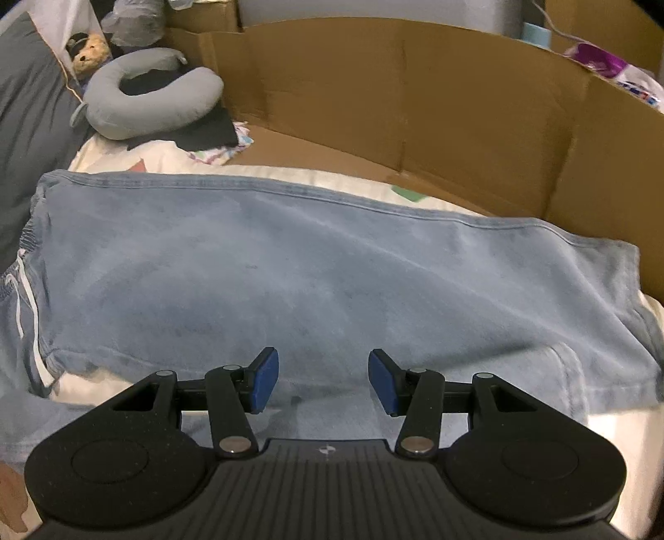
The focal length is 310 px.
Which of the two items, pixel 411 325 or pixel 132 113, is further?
pixel 132 113

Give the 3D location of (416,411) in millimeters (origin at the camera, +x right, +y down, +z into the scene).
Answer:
(23, 33, 68)

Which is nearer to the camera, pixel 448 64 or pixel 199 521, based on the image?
pixel 199 521

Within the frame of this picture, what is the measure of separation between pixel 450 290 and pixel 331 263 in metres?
0.11

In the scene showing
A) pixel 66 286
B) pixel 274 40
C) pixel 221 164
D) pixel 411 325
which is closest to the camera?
pixel 411 325

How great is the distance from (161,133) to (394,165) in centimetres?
38.7

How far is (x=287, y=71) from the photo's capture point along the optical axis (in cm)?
40.0

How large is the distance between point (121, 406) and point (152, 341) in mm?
215

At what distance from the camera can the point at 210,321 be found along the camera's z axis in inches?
10.15

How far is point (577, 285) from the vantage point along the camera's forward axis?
0.21 m

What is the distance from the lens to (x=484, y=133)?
27.4 cm

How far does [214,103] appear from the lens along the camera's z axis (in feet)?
1.47

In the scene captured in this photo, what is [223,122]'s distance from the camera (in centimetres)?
48.0

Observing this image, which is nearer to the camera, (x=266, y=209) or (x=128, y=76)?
(x=266, y=209)

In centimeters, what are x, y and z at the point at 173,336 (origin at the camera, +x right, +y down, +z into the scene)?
(-13.7, 5.3, 25.2)

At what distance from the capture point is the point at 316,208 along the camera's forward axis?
322 mm

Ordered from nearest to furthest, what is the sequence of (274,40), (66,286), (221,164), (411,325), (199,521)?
(199,521), (411,325), (66,286), (274,40), (221,164)

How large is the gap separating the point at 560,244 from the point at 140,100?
2.079ft

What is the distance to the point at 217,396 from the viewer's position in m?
0.07

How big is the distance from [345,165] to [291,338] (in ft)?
0.95

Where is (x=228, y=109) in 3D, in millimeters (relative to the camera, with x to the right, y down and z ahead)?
(-199, -354, 546)

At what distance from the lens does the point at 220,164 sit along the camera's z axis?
460 millimetres

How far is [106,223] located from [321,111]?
36.1 centimetres
